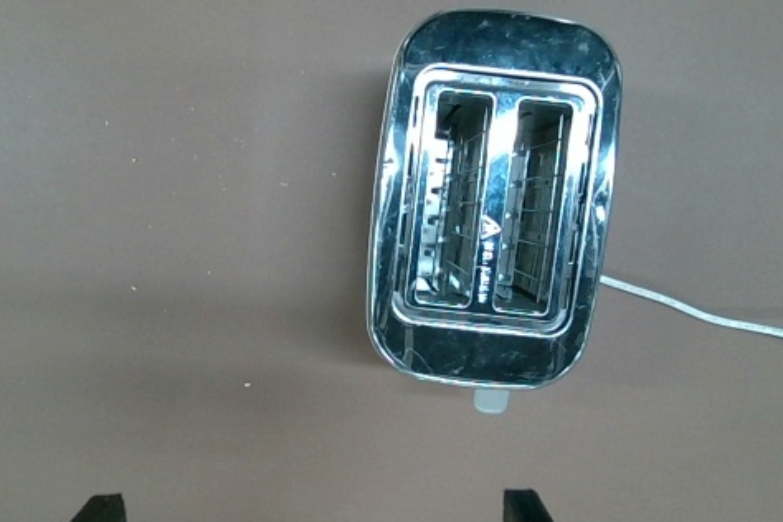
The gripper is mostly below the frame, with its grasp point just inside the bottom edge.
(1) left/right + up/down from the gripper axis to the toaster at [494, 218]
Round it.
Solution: Right 10cm, up 6cm.
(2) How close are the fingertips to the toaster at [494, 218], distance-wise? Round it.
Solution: 29cm.
